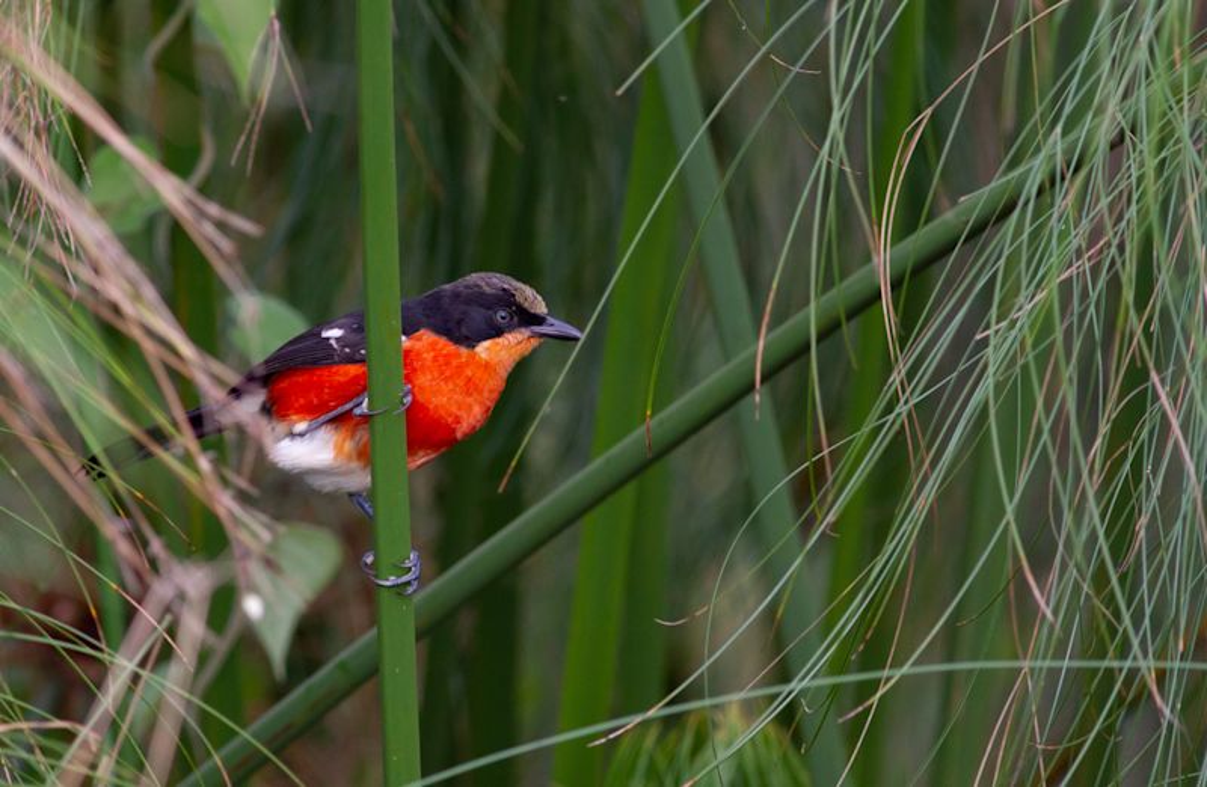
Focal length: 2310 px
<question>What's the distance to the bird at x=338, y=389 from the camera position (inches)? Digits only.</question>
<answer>31.5</answer>
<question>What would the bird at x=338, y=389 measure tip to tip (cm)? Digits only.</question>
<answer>17.0</answer>
